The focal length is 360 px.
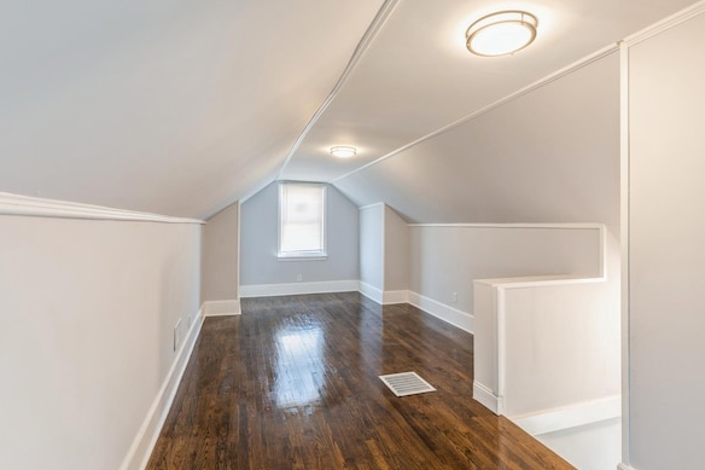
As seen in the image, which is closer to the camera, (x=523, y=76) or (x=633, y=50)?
(x=633, y=50)

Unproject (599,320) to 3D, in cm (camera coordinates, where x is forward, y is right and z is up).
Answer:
(267, 188, -65)

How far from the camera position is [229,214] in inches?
205

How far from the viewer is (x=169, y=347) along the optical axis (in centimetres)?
268

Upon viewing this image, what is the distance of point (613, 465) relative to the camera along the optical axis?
2706mm

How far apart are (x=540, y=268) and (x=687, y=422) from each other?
1.95 m

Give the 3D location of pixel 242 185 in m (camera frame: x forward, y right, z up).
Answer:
(3.88, -1.20, 0.54)

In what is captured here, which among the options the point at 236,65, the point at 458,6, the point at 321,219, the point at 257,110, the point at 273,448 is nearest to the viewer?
the point at 236,65

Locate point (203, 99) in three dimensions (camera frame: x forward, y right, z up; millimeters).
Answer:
(1111, -463, 421)

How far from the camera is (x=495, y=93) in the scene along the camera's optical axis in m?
2.14

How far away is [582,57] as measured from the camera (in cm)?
168

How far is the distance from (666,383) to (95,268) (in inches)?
92.8

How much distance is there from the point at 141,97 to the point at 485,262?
3.84m

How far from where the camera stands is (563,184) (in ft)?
8.27

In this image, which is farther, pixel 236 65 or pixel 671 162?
pixel 671 162

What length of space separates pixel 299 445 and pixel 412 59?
224 centimetres

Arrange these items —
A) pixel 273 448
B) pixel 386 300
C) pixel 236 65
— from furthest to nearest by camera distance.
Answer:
pixel 386 300, pixel 273 448, pixel 236 65

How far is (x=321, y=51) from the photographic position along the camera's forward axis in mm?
1509

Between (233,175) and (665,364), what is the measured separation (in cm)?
292

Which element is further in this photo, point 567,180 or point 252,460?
point 567,180

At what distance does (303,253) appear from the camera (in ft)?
22.0

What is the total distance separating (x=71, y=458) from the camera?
1.12 m

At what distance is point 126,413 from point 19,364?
3.20 feet
